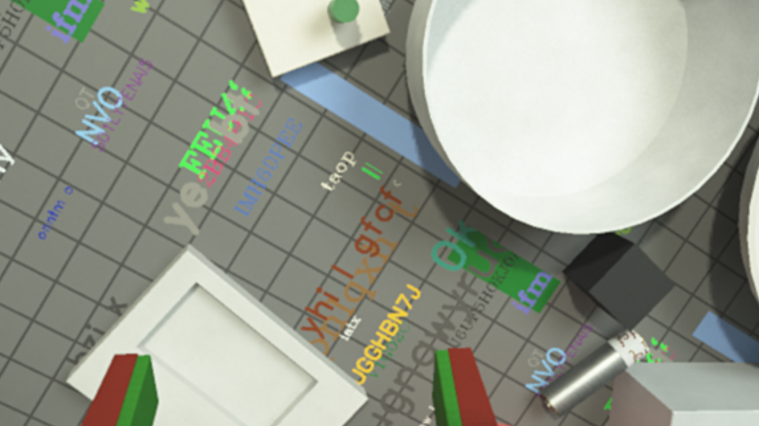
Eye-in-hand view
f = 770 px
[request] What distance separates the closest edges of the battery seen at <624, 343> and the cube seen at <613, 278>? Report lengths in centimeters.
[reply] 1.2
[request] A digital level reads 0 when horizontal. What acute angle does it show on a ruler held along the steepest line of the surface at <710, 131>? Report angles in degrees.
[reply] 87
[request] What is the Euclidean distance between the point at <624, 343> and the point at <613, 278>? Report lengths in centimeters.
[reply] 4.2
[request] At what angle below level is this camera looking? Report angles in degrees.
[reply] 73
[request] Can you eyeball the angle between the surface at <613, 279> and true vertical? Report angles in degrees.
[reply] 90
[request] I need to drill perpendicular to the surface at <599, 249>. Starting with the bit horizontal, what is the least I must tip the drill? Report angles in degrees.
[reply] 0
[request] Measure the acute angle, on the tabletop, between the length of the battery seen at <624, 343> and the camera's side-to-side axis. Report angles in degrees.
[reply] 35
